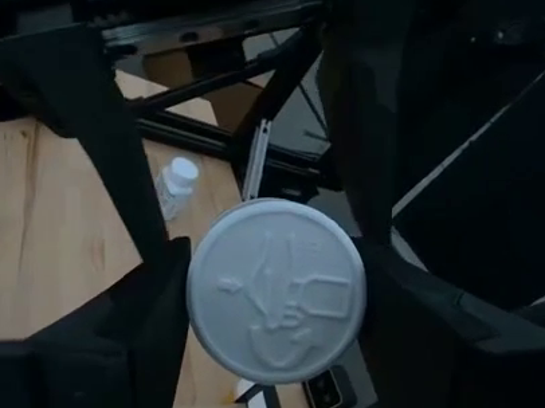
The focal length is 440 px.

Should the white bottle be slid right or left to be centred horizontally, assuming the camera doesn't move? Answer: right
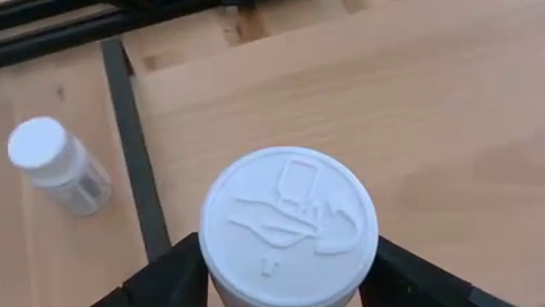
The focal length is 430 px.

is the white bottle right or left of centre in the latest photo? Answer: left
